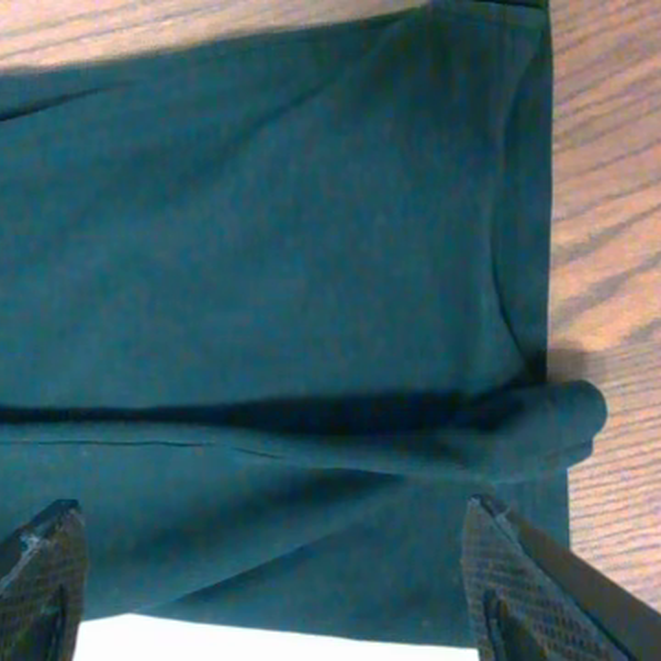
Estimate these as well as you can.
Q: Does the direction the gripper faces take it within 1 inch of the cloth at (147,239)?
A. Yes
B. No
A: B.
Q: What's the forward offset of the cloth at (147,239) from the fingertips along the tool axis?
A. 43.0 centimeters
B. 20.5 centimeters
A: B.
